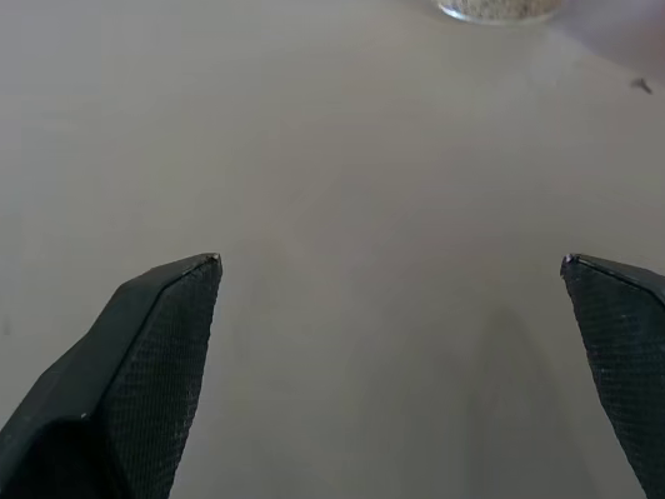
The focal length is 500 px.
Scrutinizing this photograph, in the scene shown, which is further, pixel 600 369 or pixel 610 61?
pixel 610 61

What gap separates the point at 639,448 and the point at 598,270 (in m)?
0.030

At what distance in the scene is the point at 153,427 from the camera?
2.74 inches

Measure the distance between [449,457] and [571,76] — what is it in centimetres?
15.2

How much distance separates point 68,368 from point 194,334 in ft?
0.079

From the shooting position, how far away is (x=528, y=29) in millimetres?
194

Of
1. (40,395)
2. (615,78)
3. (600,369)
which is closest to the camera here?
(40,395)

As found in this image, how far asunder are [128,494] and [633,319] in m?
0.077

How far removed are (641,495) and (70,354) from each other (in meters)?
0.088

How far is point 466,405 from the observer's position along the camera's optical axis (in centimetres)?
9.4

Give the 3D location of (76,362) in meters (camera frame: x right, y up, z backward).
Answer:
(-0.033, -0.015, -0.064)

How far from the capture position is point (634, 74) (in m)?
0.176

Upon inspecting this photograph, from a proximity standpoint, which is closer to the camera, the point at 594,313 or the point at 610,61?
the point at 594,313

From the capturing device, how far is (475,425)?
3.59 inches

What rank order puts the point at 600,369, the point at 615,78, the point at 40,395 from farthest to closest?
the point at 615,78, the point at 600,369, the point at 40,395

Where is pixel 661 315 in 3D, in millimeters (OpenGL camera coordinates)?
(47, -10, -69)

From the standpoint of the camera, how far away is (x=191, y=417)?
0.085 meters

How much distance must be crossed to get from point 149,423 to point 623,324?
0.244 ft

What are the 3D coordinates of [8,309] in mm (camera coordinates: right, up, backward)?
(-79, -15, -120)

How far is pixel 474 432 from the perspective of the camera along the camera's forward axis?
0.296 feet

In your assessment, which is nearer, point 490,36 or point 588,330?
point 588,330

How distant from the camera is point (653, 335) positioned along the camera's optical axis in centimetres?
7.1

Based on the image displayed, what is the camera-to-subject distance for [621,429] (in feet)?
0.263
